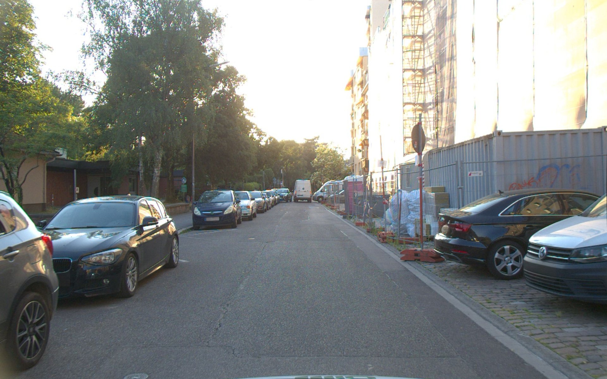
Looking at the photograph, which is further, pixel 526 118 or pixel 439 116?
pixel 439 116

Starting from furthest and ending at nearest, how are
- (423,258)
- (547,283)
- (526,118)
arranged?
(526,118) > (423,258) > (547,283)

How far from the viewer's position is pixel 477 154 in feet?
40.1

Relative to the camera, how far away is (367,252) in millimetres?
12297

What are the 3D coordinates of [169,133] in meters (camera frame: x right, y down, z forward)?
(-7.13, -2.59, 26.28)

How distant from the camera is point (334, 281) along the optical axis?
841cm

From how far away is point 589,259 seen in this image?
5831 millimetres

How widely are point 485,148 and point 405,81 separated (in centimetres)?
2385

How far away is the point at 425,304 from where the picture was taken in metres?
6.83

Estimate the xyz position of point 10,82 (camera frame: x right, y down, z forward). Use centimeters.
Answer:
(-1789, -598, 3069)

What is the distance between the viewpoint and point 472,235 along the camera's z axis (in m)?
8.41

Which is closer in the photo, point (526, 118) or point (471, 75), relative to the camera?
point (526, 118)

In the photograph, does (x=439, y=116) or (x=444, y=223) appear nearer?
(x=444, y=223)

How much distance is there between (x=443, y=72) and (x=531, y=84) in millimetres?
10778

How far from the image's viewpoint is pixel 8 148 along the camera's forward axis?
2232cm

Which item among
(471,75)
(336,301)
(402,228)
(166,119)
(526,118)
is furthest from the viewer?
(166,119)

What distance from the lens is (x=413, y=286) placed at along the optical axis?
26.6ft

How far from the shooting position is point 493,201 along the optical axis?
872 cm

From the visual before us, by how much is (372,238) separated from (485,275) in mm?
7100

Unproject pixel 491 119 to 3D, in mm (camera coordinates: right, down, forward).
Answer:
(7250, -2509, 20197)

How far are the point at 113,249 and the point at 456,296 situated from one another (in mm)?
4918

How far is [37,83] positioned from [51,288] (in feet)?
106

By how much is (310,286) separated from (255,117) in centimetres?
6637
